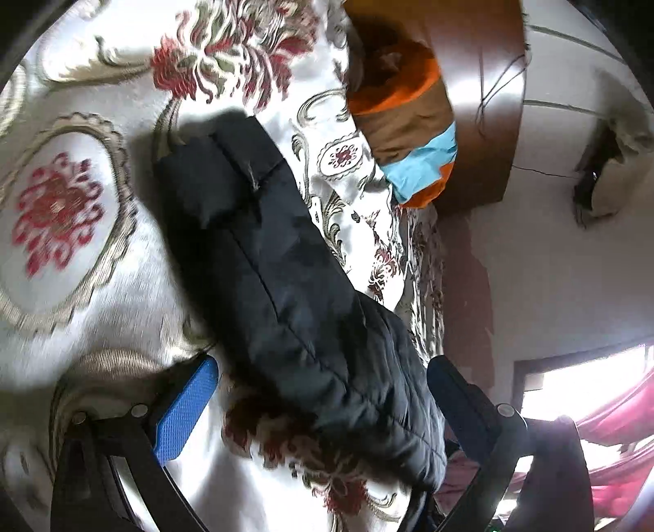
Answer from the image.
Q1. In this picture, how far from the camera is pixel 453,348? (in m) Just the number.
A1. 1.167

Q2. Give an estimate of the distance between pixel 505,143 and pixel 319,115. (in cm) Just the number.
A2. 89.2

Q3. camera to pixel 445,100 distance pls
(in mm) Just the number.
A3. 424

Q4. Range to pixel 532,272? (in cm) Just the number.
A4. 102.5

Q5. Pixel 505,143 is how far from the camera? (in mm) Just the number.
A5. 649

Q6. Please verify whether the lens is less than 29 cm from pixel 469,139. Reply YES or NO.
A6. NO

